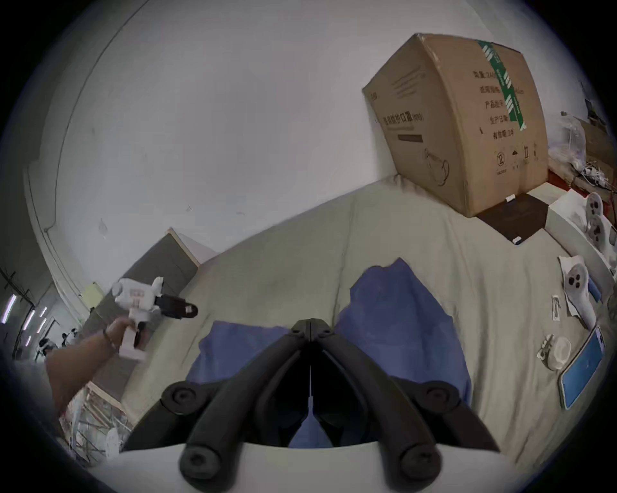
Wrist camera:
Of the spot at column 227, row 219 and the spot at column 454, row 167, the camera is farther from the spot at column 227, row 219.
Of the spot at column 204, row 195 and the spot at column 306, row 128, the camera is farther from the spot at column 204, row 195.
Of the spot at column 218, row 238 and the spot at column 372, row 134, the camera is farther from the spot at column 218, row 238.
